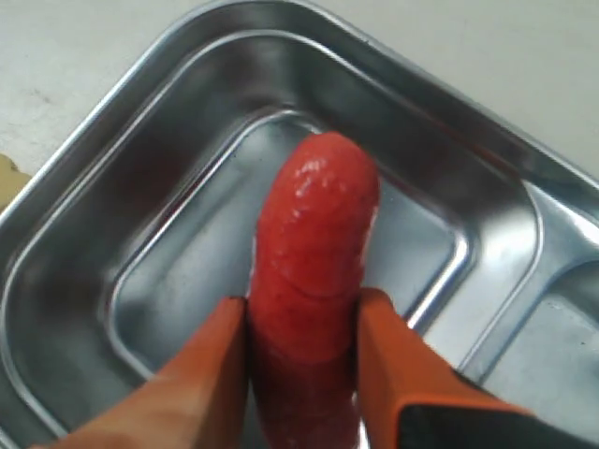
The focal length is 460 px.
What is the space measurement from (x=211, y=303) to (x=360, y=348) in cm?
9.4

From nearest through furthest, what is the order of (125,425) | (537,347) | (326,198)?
(125,425)
(326,198)
(537,347)

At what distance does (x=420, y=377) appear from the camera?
7.8 centimetres

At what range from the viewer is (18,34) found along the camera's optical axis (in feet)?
0.696

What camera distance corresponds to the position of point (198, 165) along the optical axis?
19.0 centimetres

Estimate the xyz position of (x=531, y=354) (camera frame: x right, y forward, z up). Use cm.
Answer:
(8.4, 16.8, -5.4)

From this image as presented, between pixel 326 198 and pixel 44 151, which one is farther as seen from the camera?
pixel 44 151

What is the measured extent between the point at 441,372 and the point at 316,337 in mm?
27

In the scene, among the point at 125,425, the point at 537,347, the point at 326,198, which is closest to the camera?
the point at 125,425

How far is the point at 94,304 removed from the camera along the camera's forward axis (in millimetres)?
182

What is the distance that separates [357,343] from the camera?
104 millimetres

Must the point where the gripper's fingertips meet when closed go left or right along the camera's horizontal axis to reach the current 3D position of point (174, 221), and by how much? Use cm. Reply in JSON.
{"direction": "left", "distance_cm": 5.2}

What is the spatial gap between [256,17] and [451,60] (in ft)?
0.287

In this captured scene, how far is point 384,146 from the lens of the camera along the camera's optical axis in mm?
179

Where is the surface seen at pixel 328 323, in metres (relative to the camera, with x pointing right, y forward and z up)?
(0.007, 0.099, -0.026)

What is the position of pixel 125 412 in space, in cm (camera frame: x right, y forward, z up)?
(-2.6, 7.0, -3.2)

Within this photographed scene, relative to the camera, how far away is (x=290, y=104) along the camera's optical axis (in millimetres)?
189

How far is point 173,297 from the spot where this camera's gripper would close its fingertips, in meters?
0.081

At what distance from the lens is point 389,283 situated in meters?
0.177

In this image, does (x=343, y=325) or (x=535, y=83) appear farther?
(x=535, y=83)

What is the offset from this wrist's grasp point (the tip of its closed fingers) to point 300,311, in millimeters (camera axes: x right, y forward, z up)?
(-1, -19, 10)

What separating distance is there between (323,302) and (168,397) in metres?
0.037

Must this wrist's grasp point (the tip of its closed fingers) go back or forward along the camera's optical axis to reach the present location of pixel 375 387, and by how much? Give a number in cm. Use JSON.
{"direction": "back", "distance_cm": 4.5}

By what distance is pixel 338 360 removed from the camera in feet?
0.275

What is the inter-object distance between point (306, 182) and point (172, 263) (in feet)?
0.359

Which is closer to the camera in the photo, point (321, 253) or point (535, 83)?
point (321, 253)

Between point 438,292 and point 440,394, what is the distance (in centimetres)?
10.8
